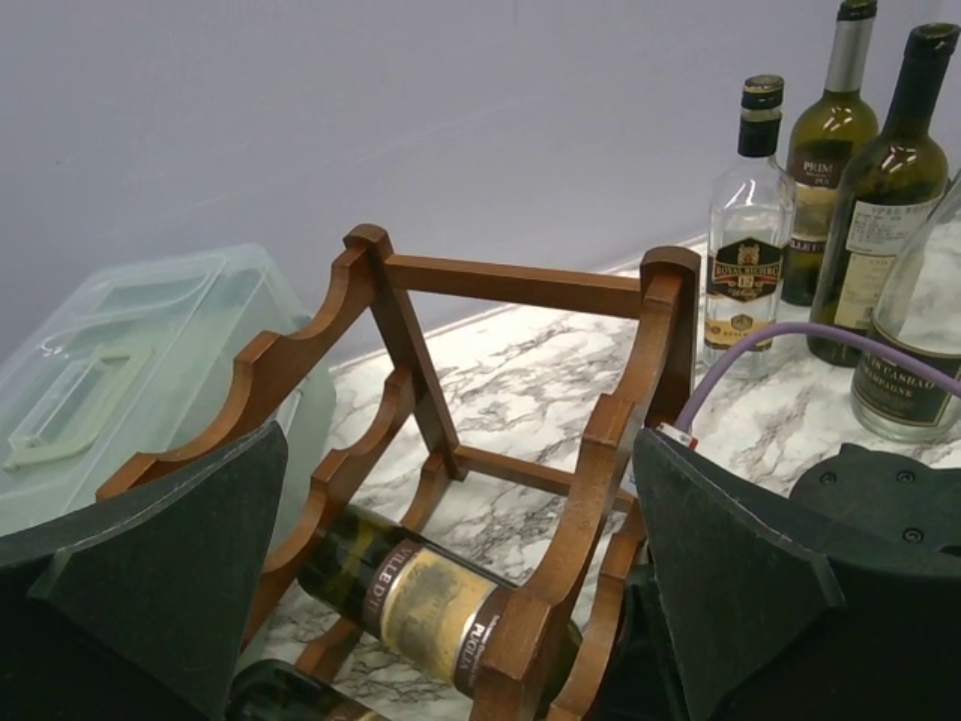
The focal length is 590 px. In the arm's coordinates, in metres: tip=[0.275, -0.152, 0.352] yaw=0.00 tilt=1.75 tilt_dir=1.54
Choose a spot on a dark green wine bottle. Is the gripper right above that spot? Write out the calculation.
Dark green wine bottle: pixel (268, 691)
Spot straight below the gripper: (512, 614)
Error right in the image ≈ -0.176 m
Error up in the image ≈ 0.046 m (as if seen from straight overhead; perspective puts the point's pixel below the landing spot)
Image right, in the arm's axes = (cos(yaw), sin(yaw)) = (cos(0.00), sin(0.00)) = (1.000, 0.000)
Image up, in the arm's axes = (-sin(yaw), cos(yaw)) = (0.000, 1.000)
Move = error right × image right + error up × image up = -0.176 × (1.000, 0.000) + 0.046 × (0.000, 1.000) = (-0.176, 0.046) m
Goal = tip + move = (0.275, -0.152) + (-0.176, 0.046) = (0.099, -0.106) m
Distance to move = √((-0.176)² + 0.046²) = 0.182 m
Lined up (within 0.02 m)? 0.182 ≥ 0.02, so no
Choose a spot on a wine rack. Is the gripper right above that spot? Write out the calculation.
Wine rack: pixel (371, 277)
Spot straight below the gripper: (512, 614)
Error right in the image ≈ -0.088 m
Error up in the image ≈ 0.245 m
Image right, in the arm's axes = (cos(yaw), sin(yaw)) = (cos(0.00), sin(0.00)) = (1.000, 0.000)
Image up, in the arm's axes = (-sin(yaw), cos(yaw)) = (0.000, 1.000)
Move = error right × image right + error up × image up = -0.088 × (1.000, 0.000) + 0.245 × (0.000, 1.000) = (-0.088, 0.245) m
Goal = tip + move = (0.275, -0.152) + (-0.088, 0.245) = (0.187, 0.093) m
Distance to move = √((-0.088)² + 0.245²) = 0.260 m
Lined up (within 0.02 m)? 0.260 ≥ 0.02, so no
